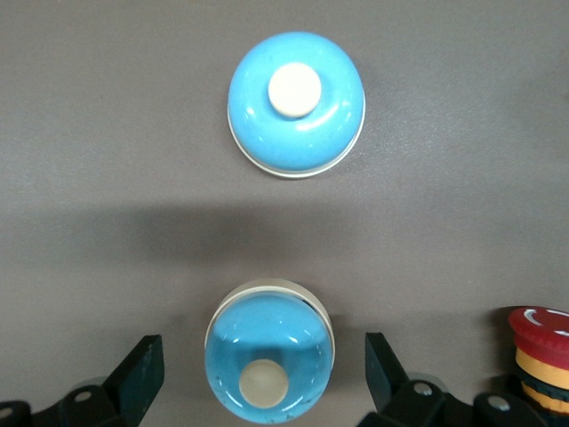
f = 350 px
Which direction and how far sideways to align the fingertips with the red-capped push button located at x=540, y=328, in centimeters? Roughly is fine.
For the fingers to line up with the red-capped push button located at x=540, y=328, the hand should shift 12 cm to the right.
